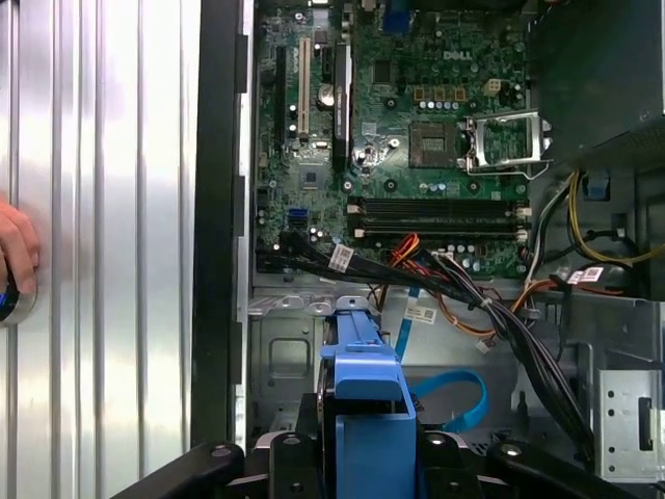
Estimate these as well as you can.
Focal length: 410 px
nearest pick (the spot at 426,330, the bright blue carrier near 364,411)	bright blue carrier near 364,411
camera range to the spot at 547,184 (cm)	39.0
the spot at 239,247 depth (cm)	22.0
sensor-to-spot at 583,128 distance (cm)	31.2
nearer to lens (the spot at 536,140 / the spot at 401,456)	spot at 401,456
